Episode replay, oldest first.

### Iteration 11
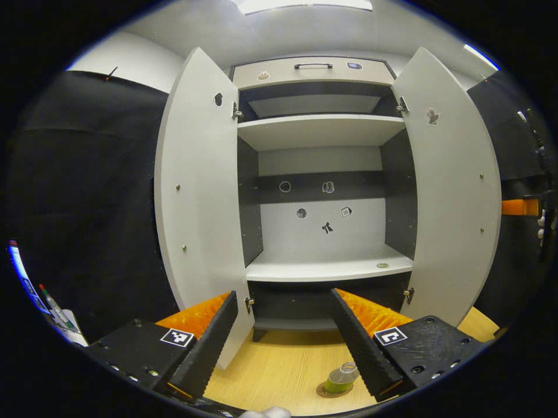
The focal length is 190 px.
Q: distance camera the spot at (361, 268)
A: 452 mm
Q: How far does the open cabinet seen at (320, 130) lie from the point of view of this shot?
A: 491 mm
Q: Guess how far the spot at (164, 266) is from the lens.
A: 215 mm

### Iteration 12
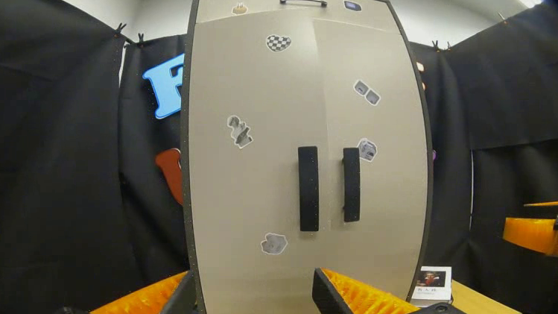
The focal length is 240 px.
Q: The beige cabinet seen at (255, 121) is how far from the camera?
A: 386 mm
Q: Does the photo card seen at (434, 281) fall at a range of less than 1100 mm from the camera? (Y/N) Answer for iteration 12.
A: Y

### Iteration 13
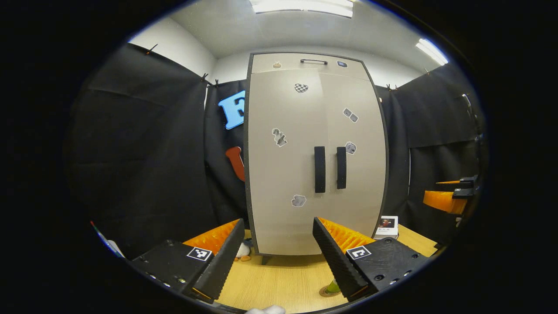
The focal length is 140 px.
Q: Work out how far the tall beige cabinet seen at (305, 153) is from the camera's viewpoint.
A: 405 mm
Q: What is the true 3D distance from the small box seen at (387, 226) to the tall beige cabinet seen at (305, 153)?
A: 676 mm
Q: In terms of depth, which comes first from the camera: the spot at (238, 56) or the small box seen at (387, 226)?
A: the small box seen at (387, 226)
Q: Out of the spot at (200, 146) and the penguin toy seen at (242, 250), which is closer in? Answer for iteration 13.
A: the penguin toy seen at (242, 250)
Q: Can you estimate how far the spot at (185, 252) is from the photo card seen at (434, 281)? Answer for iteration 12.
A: 1072 mm
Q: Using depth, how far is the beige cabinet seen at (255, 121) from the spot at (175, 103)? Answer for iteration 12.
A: 791 mm
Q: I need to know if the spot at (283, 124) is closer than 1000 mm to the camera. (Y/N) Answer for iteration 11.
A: Y
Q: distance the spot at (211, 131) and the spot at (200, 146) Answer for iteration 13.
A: 156 mm
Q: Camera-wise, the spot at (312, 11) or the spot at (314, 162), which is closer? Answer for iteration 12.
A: the spot at (314, 162)
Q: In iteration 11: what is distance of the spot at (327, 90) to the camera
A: 453 mm
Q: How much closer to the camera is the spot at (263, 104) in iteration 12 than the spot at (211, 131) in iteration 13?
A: 620 mm
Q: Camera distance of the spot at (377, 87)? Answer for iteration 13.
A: 900 mm
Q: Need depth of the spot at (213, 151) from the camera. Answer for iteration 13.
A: 1014 mm
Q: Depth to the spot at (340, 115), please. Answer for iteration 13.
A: 398 mm
